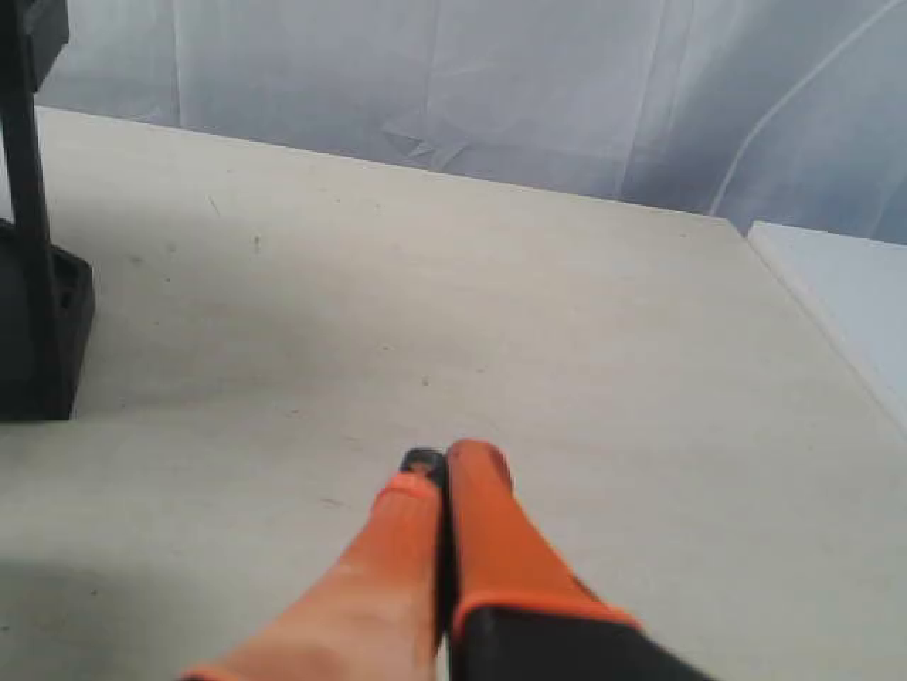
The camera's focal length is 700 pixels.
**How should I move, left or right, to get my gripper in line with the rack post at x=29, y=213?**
To line up with the rack post at x=29, y=213, the gripper must shift left.

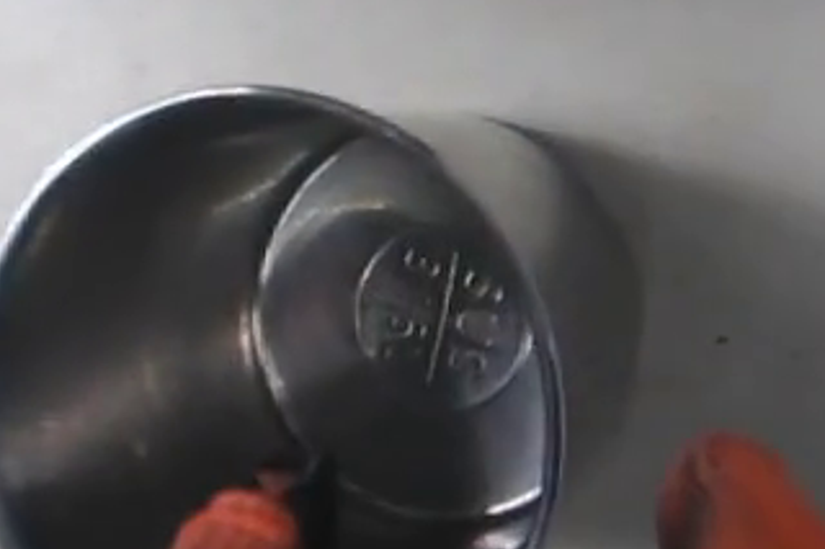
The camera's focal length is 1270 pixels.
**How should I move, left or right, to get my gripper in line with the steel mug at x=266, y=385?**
To line up with the steel mug at x=266, y=385, the gripper must shift left.

